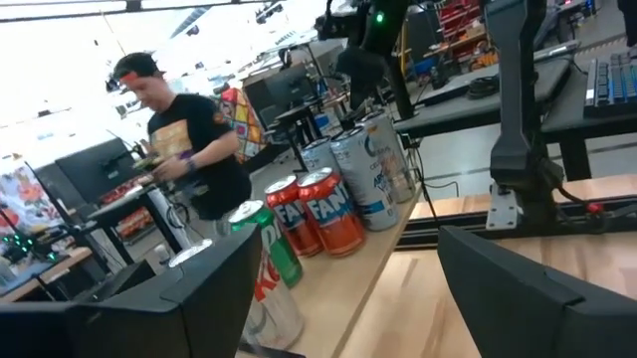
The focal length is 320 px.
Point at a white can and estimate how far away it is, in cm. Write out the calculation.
Location: (376, 123)
Edge pixels: (372, 114), (409, 198)
Apparent span = sqrt((409 - 372)**2 + (198 - 114)**2) = 92 px
True span ~ 15.6 cm
Distance from the camera = focal length * true span / apparent span = 320 * 15.6 / 92 = 54.3 cm
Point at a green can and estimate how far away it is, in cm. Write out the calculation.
Location: (253, 213)
Edge pixels: (239, 207), (302, 271)
Apparent span = sqrt((302 - 239)**2 + (271 - 207)**2) = 90 px
True span ~ 12.8 cm
Distance from the camera = focal length * true span / apparent span = 320 * 12.8 / 90 = 45.5 cm
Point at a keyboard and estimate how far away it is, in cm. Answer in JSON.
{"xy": [611, 88], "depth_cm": 74.9}
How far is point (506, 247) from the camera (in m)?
0.56
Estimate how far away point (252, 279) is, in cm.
9.5
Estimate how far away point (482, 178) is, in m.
2.49
